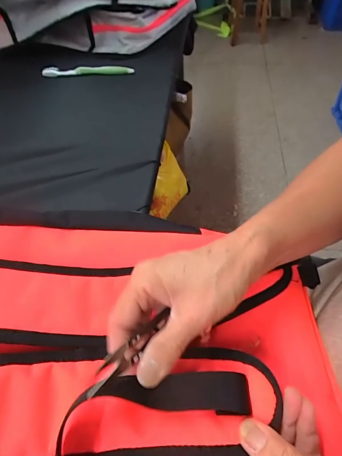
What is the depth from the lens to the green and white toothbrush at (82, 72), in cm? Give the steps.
Opposite edges: (41, 72), (134, 71)
Physical size parallel to the image plane ≈ 19.5 cm
Apparent size = sqrt((134 - 41)^2 + (72 - 71)^2) = 93 px
Focal length ≈ 310 px
Distance = focal length * physical size / apparent size = 310 * 19.5 / 93 = 65.0 cm
